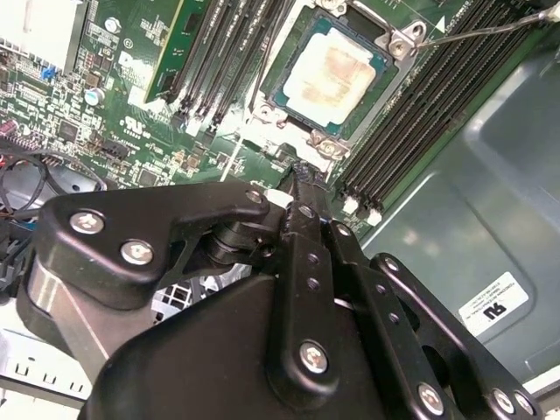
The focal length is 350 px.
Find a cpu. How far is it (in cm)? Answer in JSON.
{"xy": [337, 74], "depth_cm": 19.7}
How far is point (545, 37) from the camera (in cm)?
18.8
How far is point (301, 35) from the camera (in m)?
0.192
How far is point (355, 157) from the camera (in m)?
0.231
